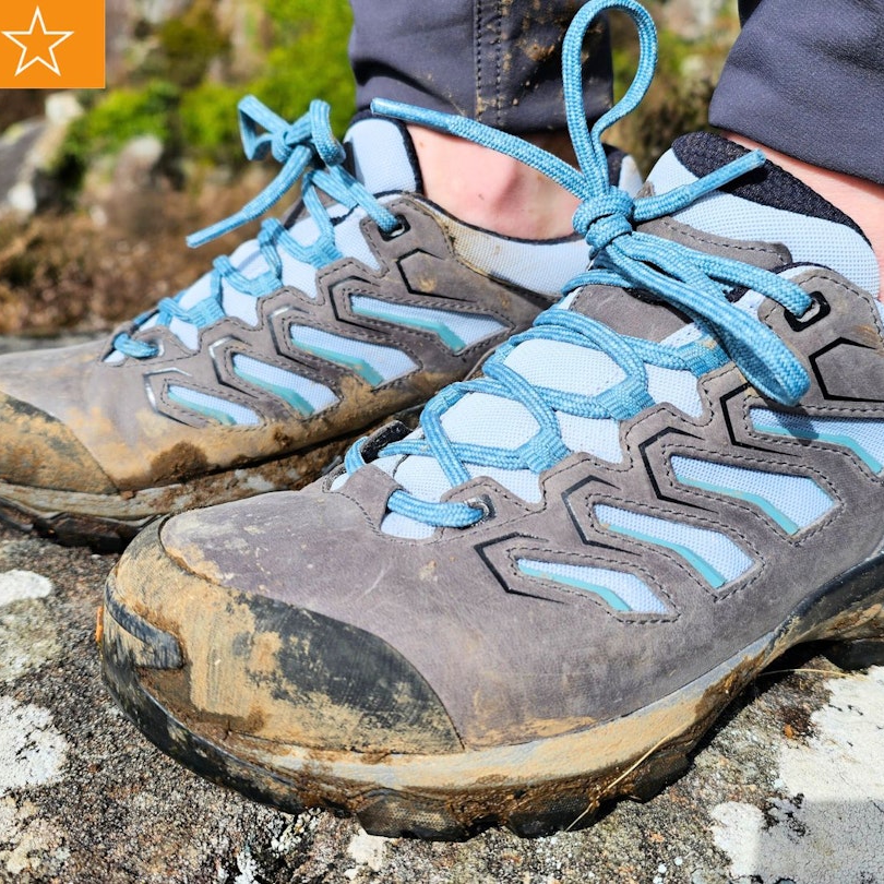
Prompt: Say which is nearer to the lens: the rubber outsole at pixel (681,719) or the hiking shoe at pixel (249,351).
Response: the rubber outsole

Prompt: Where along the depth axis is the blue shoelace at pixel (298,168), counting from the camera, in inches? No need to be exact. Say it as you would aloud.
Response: fifteen inches

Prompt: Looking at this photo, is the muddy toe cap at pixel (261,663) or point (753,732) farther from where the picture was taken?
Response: point (753,732)

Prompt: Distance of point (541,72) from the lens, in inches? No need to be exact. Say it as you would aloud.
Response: fourteen inches

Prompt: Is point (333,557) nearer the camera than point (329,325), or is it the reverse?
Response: point (333,557)

